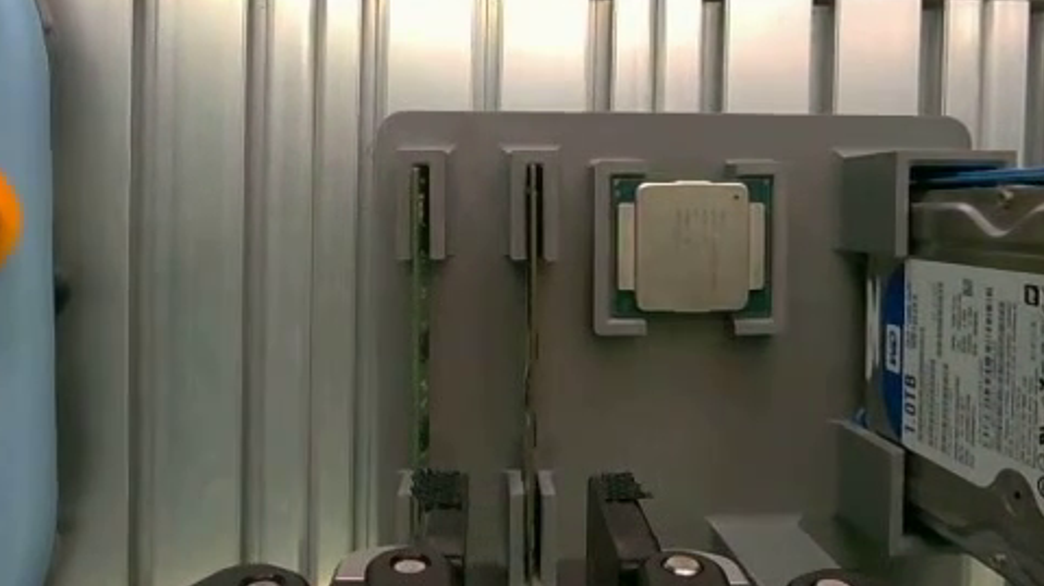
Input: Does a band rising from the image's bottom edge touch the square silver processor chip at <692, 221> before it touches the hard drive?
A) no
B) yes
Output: A)
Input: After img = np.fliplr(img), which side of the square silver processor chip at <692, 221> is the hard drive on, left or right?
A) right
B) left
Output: B)
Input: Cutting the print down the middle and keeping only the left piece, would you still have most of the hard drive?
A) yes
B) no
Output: B)
